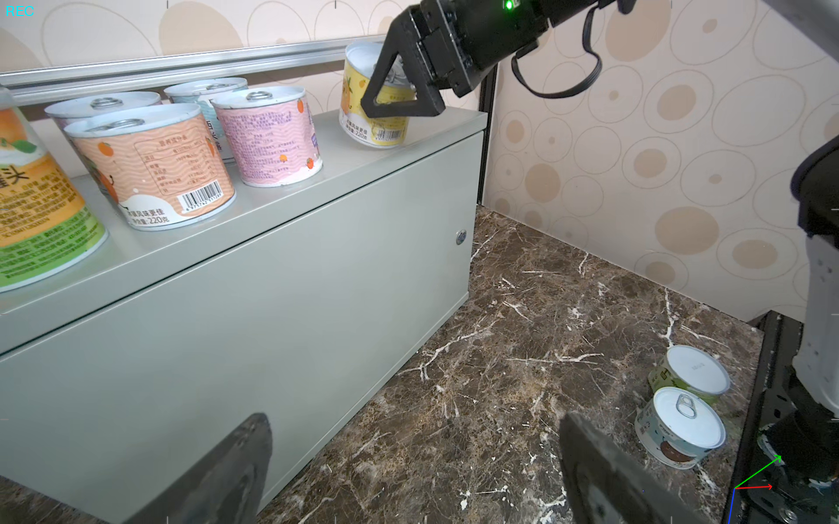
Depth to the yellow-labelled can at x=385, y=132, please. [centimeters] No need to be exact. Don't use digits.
Thirty-one centimetres

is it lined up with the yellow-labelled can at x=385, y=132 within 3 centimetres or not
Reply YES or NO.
NO

